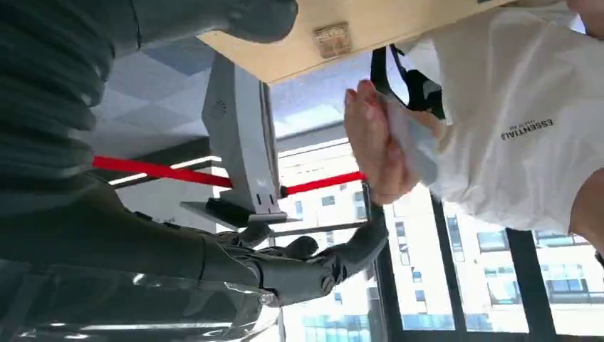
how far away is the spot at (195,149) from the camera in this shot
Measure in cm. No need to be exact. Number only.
325
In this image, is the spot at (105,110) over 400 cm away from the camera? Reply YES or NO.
NO
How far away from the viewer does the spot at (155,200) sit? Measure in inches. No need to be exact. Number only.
133
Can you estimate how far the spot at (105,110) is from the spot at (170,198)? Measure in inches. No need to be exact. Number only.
50
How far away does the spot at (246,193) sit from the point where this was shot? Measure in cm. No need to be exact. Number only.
128
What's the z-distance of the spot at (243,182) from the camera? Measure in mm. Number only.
1286
